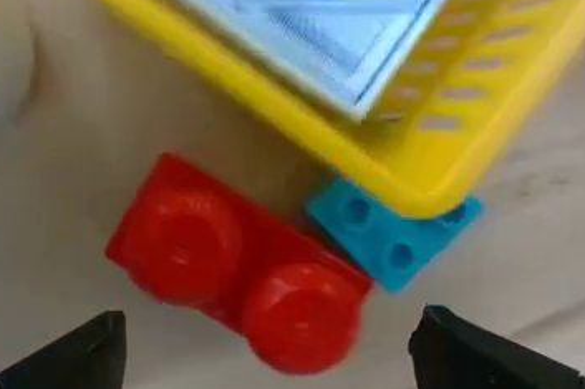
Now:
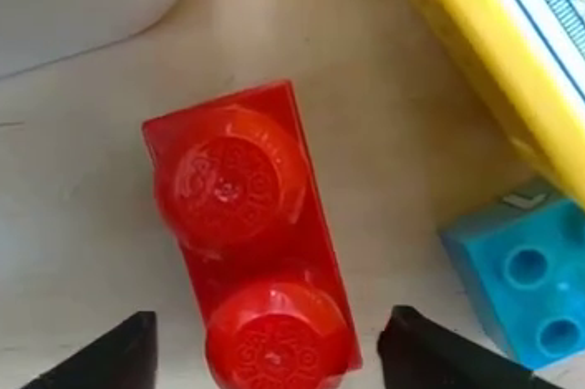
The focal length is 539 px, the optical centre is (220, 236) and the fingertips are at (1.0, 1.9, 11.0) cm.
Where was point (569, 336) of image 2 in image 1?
[408, 255]
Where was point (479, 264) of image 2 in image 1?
[322, 220]
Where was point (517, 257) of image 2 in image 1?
[348, 207]
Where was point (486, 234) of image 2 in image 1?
[317, 198]
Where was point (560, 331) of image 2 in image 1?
[403, 252]
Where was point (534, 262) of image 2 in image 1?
[361, 206]
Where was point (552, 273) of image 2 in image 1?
[376, 212]
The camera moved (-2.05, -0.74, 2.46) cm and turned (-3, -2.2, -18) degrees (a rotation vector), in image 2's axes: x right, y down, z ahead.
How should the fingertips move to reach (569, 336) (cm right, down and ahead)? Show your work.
Match in image 1: (408, 255)
Lens distortion: small
Without the rotation = (408, 255) rotated by (3, 2.2, 18) degrees = (420, 288)
Parallax in x = 420 - 569 = -149 px
Pixels from centre = 420 - 220 = 200 px
Depth = (focal length · move right - pixels from centre · move ahead) / parallax = (539 · (-2.05) - 200 · 2.46) / (-149) = (-1104.95 - 492) / (-149) = -1596.95 / (-149) = 10.7 cm
Right of the camera = (x - centre x) · depth / focal length = (569 - 220) · 10.7 / 539 = 6.9 cm
Down from the camera = (y - centre y) · depth / focal length = (336 - 236) · 10.7 / 539 = 2.0 cm
From the fingertips = (right, down, depth) - fingertips = (6.9, 2.0, 10.7) - (1.0, 1.9, 11.0) = (5.9, 0.1, -0.3) cm
Would closing now pinch that exact spot? no
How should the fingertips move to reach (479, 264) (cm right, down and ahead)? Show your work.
Match in image 1: (322, 220)
Lens distortion: small
Without the rotation = (322, 220) rotated by (3, 2.2, 18) degrees = (348, 228)
Parallax in x = 348 - 479 = -131 px
Pixels from centre = 348 - 220 = 128 px
Depth = (focal length · move right - pixels from centre · move ahead) / parallax = (539 · (-2.05) - 128 · 2.46) / (-131) = (-1104.95 - 314.88) / (-131) = -1419.83 / (-131) = 10.8 cm
Right of the camera = (x - centre x) · depth / focal length = (479 - 220) · 10.8 / 539 = 5.2 cm
Down from the camera = (y - centre y) · depth / focal length = (264 - 236) · 10.8 / 539 = 0.6 cm
From the fingertips = (right, down, depth) - fingertips = (5.2, 0.6, 10.8) - (1.0, 1.9, 11.0) = (4.2, -1.3, -0.2) cm
Would closing now pinch that exact spot? maybe
